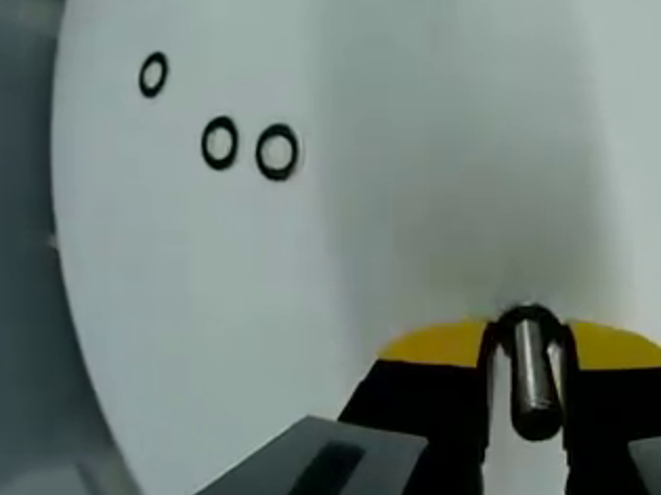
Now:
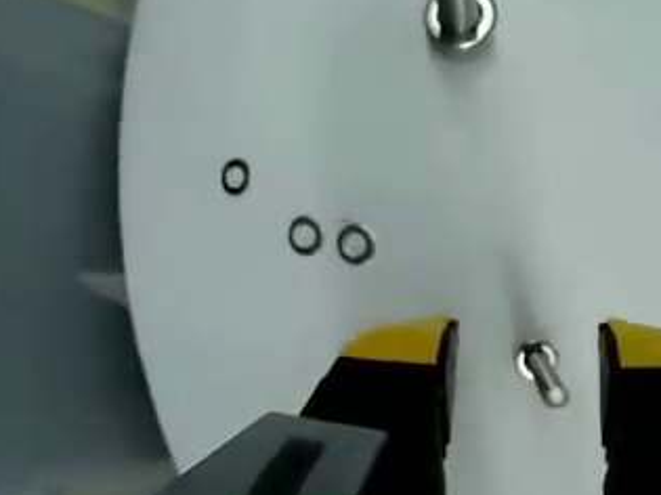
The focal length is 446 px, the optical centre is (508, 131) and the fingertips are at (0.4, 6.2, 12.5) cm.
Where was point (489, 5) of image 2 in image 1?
out of view
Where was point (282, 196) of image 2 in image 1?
[202, 92]
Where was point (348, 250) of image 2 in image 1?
[269, 160]
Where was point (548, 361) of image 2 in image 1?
[535, 339]
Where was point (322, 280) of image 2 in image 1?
[241, 204]
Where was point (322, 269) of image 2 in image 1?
[241, 189]
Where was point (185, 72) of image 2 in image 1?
out of view
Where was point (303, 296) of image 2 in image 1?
[219, 227]
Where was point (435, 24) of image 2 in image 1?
out of view
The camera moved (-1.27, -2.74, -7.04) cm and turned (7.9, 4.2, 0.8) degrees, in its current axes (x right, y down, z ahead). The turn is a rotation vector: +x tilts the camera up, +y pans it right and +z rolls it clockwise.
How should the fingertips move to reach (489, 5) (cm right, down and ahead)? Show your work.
Match in image 1: out of view, so can't triangulate
Depth ≈ 21.8 cm
Right of the camera ≈ -0.9 cm
Down from the camera ≈ -6.4 cm
From the fingertips = (right, down, depth) - fingertips = (-0.9, -6.4, 21.8) - (0.4, 6.2, 12.5) = (-1.3, -12.6, 9.3) cm
Would the fingertips close on that exact spot? no
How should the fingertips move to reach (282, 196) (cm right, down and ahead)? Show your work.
Match in image 1: (202, 92)
Lens distortion: too large to triangulate
Depth ≈ 20.2 cm
Right of the camera ≈ -11.3 cm
Down from the camera ≈ 3.2 cm
From the fingertips = (right, down, depth) - fingertips = (-11.3, 3.2, 20.2) - (0.4, 6.2, 12.5) = (-11.7, -3.0, 7.7) cm
Would the fingertips close on that exact spot? no
